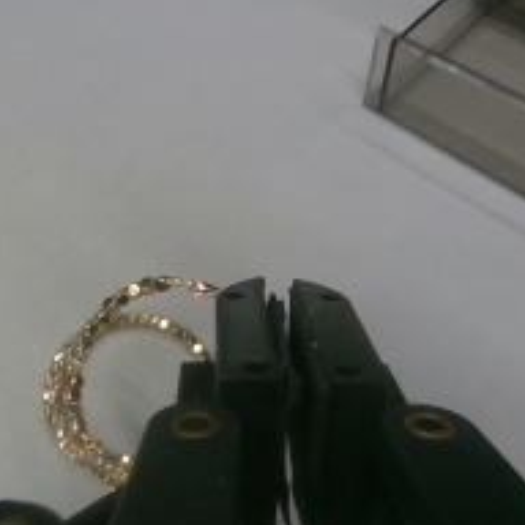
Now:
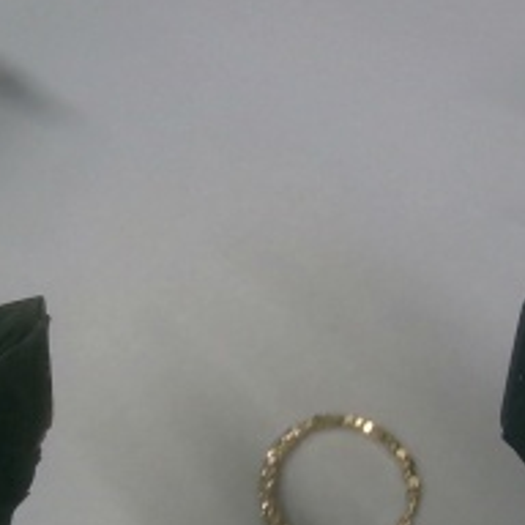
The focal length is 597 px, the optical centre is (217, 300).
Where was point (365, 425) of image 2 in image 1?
[160, 322]
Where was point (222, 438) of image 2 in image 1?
[8, 345]
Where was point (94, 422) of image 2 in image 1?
out of view
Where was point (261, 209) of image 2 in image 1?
[65, 104]
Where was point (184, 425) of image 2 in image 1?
out of view
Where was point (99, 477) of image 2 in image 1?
out of view
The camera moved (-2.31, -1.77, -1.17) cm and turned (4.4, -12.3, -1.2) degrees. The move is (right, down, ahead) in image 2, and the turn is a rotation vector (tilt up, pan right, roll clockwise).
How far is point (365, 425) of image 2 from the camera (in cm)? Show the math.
In image 1: (160, 322)
Lens distortion: small
Corrected for the turn = (160, 322) rotated by (-4.4, 12.3, 1.2) degrees = (288, 369)
Disparity in x = 288 - 365 = -77 px
Pixels from centre = 288 - 217 = 71 px
Depth = (focal length × move right - pixels from centre × move ahead) / disparity = (597 × (-2.31) - 71 × (-1.17)) / (-77) = (-1379.07 - (-83.07)) / (-77) = -1296 / (-77) = 16.8 cm
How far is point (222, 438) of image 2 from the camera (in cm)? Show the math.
In image 1: (8, 345)
Lens distortion: small
Corrected for the turn = (8, 345) rotated by (-4.4, 12.3, 1.2) degrees = (141, 385)
Disparity in x = 141 - 222 = -81 px
Pixels from centre = 141 - 217 = -76 px
Depth = (focal length × move right - pixels from centre × move ahead) / disparity = (597 × (-2.31) - (-76) × (-1.17)) / (-81) = (-1379.07 - 88.92) / (-81) = -1467.99 / (-81) = 18.1 cm
